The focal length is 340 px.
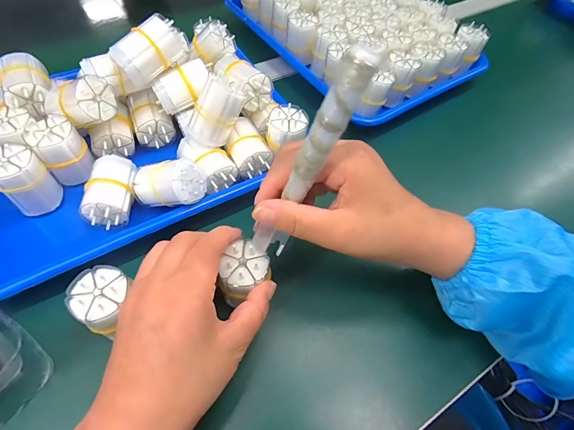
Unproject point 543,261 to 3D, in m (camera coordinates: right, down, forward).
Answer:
(0.165, 0.030, 0.216)

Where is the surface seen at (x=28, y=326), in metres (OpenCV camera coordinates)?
(-0.205, 0.089, 0.268)

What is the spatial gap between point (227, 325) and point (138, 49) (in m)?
0.25

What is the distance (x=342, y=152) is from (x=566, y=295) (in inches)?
6.51

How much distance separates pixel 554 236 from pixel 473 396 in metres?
0.44

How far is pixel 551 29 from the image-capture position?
60.8cm

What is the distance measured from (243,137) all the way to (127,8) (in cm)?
165.3

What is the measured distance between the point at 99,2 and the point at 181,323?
5.855 feet

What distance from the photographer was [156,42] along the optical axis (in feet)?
1.00

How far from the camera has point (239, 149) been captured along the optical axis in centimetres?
33.6

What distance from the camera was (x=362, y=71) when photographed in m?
0.16

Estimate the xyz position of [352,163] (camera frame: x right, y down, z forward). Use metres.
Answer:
(0.040, -0.032, 0.207)

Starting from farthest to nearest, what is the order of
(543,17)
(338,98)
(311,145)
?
(543,17) > (311,145) > (338,98)

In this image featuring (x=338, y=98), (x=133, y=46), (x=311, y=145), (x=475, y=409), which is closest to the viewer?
(x=338, y=98)

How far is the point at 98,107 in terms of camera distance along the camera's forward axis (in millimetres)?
300

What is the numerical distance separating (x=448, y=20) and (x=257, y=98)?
301 mm

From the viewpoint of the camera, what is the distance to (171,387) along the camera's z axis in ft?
0.60

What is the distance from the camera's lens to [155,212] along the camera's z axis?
31.8cm

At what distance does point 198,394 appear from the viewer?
190 mm

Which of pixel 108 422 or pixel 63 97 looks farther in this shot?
pixel 63 97

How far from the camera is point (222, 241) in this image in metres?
0.24

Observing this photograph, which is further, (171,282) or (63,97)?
(63,97)
